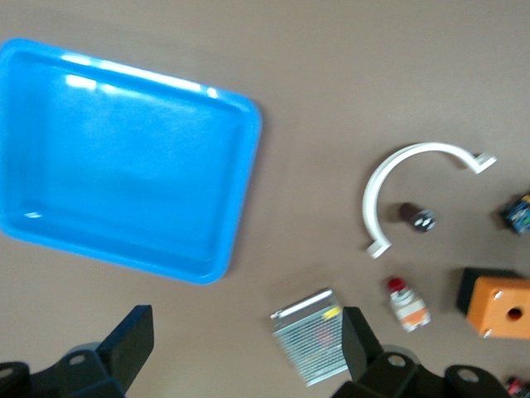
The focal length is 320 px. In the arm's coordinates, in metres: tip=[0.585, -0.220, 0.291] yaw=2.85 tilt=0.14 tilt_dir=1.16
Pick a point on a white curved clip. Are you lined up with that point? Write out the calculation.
White curved clip: pixel (479, 163)
Where the gripper would land: (263, 199)
Offset right in the picture ≈ 0.282 m
Offset up in the picture ≈ 0.049 m
Picture right, in the arm's axes = (cos(yaw), sin(yaw)) = (cos(2.85), sin(2.85)) = (-0.958, 0.287)
Picture up, in the arm's axes = (-sin(yaw), cos(yaw)) = (-0.287, -0.958)
Move = offset right × picture right + offset up × picture up = 0.282 × (-0.958, 0.287) + 0.049 × (-0.287, -0.958) = (-0.284, 0.034) m
Goal = tip + move = (0.585, -0.220) + (-0.284, 0.034) = (0.301, -0.186) m
Distance to move = √((-0.284)² + 0.034²) = 0.286 m
Lined up (within 0.02 m)? 0.286 ≥ 0.02, so no
